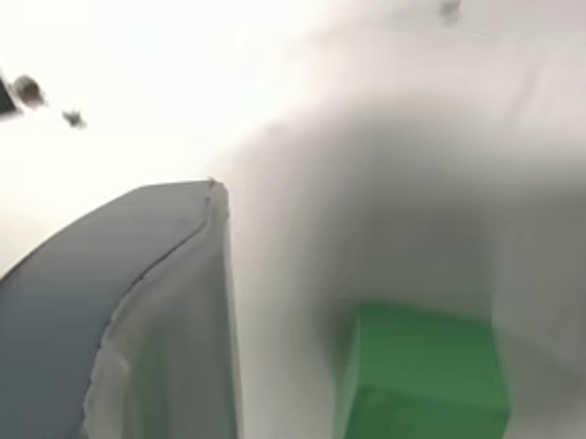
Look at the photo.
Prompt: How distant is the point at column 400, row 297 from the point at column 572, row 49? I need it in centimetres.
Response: around 8.0cm

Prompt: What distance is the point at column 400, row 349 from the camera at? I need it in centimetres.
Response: around 22.2cm

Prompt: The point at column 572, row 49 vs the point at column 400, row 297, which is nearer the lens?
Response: the point at column 572, row 49

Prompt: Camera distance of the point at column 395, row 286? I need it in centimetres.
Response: around 23.8cm

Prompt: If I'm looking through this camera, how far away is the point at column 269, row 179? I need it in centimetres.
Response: around 22.5cm

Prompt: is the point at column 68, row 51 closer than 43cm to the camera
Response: yes

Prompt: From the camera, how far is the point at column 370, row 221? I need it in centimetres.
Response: around 22.8cm

